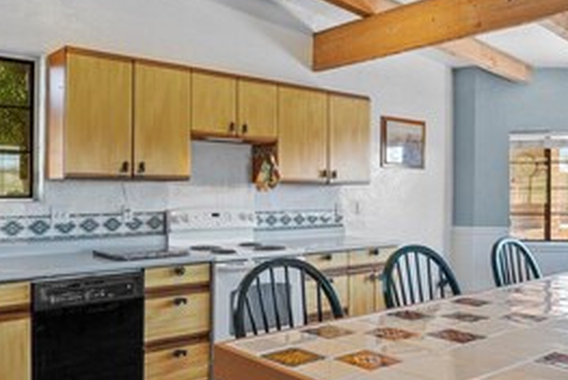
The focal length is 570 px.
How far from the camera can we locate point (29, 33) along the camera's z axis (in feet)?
11.2

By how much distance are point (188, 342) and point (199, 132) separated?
1.38m

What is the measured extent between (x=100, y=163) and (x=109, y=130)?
205mm

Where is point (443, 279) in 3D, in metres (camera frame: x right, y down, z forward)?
(0.70, 0.40, 2.61)

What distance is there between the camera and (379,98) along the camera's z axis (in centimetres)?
567

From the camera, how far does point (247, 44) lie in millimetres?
4500

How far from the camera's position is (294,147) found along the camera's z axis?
14.5ft

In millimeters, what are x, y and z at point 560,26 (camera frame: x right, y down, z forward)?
(2039, -1213, 4410)

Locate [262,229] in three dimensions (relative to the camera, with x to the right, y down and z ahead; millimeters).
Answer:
(-189, 323, 4631)

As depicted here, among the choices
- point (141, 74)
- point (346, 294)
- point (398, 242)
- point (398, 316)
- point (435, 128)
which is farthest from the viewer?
point (435, 128)

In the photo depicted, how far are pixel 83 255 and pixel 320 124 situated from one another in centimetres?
212

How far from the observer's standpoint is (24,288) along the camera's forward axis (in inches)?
109

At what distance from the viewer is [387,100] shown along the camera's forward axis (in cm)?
576

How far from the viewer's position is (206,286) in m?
3.52

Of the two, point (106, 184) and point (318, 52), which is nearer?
point (106, 184)

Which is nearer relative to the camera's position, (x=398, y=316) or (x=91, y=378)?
(x=398, y=316)

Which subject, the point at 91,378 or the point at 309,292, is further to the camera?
the point at 309,292

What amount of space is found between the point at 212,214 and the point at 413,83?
2.88m

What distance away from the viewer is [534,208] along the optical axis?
6.59 metres

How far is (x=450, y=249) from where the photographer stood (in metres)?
6.57

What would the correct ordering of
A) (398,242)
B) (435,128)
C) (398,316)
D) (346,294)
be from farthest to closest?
(435,128) → (398,242) → (346,294) → (398,316)

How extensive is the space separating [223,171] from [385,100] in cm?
215

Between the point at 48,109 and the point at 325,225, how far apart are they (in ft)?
8.52
